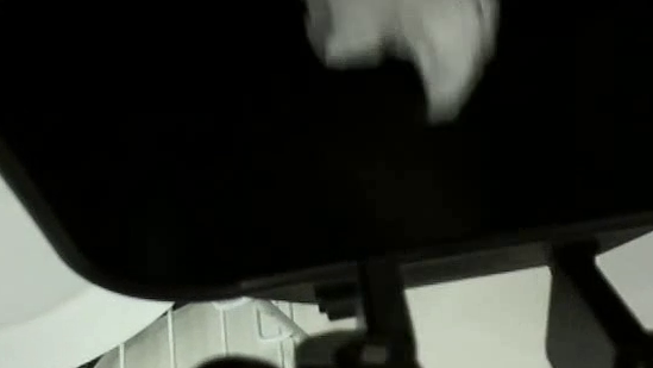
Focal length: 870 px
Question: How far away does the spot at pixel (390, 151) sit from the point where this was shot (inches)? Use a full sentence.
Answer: The distance between the lens and the spot at pixel (390, 151) is 9.6 in.

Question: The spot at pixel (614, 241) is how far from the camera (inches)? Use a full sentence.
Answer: The estimated depth of the spot at pixel (614, 241) from the camera is 9.5 in.

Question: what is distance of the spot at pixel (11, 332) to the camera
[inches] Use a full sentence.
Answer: From where the picture was taken, the spot at pixel (11, 332) is about 18.1 in away.

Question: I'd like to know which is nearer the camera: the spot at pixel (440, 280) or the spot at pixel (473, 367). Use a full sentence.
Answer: Of the spot at pixel (440, 280) and the spot at pixel (473, 367), the camera is closer to the spot at pixel (440, 280).

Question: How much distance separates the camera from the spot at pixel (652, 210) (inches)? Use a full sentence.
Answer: Measured from the camera, the spot at pixel (652, 210) is 8.9 in away.

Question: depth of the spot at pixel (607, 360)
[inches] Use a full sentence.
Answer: The distance between the lens and the spot at pixel (607, 360) is 5.4 in.

